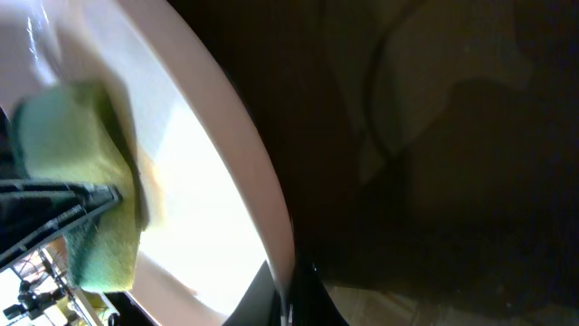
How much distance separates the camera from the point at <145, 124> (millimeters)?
112mm from the camera.
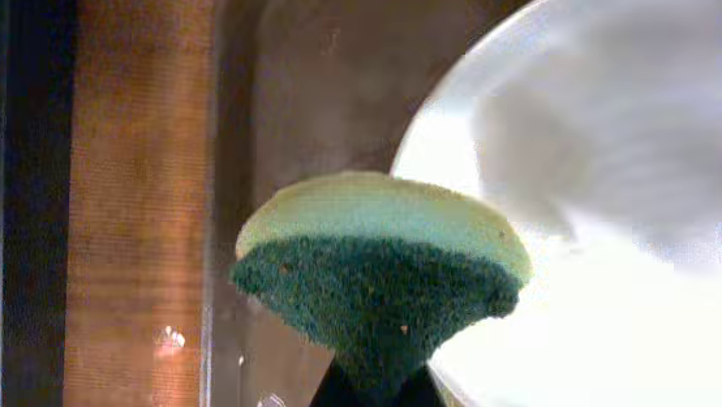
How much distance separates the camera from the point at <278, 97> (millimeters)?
181mm from the camera.
